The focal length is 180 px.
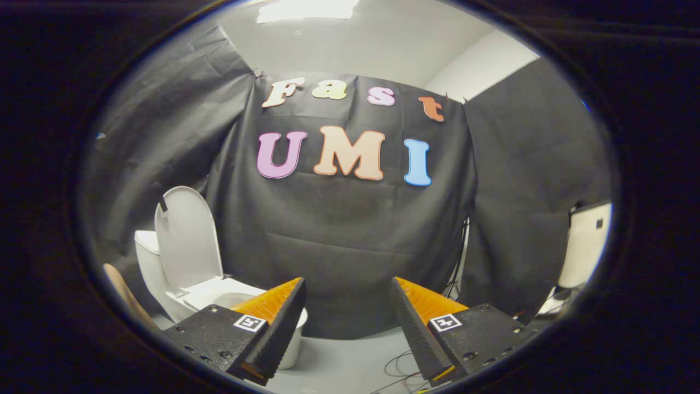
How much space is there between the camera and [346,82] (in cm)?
104.1

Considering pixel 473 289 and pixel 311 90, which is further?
pixel 311 90

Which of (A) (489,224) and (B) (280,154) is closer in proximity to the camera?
(A) (489,224)

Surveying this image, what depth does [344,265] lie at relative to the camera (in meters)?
0.781

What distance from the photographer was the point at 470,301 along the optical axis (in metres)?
0.686

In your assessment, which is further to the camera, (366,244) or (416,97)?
(416,97)

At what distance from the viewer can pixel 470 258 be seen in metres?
0.801

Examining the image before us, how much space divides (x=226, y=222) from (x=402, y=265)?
0.983 metres

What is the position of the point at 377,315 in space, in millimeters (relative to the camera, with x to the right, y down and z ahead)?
(116, 693, 733)

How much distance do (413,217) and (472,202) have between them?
16.48 inches

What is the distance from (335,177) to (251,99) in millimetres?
1060

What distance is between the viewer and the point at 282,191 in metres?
0.845

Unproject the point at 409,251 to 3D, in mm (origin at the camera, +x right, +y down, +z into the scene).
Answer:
(266, 287, 804)

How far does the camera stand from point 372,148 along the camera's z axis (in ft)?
2.979

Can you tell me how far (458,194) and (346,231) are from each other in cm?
67.4

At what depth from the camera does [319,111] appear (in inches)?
37.51

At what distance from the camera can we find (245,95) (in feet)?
3.041

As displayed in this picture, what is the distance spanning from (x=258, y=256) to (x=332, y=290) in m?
0.423

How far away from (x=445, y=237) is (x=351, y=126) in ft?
2.944

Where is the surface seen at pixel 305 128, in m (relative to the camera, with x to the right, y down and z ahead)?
(-0.288, -0.488, 0.924)

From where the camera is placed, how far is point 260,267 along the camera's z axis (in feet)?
2.484
